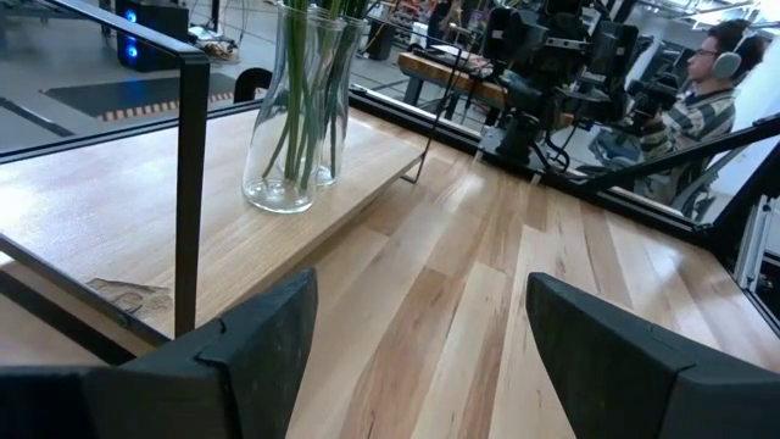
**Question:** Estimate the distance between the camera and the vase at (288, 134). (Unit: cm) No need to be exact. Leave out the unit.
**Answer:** 30

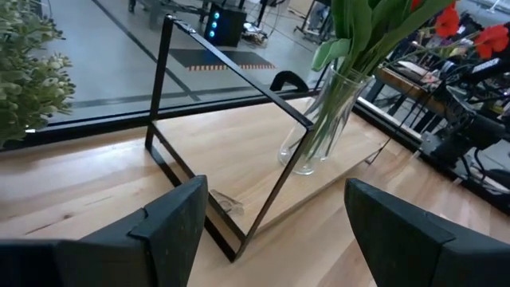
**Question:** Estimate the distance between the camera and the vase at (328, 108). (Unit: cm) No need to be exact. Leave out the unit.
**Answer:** 33

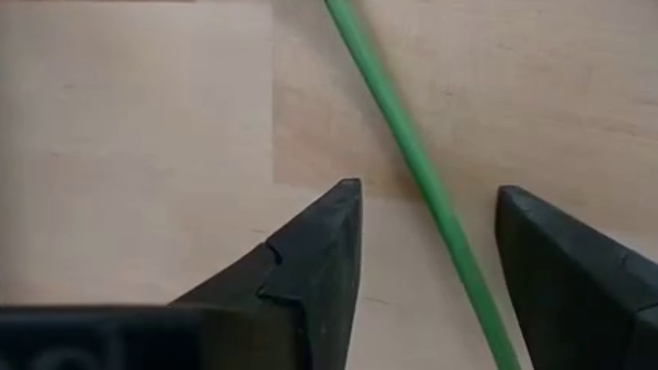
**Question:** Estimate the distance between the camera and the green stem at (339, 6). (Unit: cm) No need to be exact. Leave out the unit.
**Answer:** 10

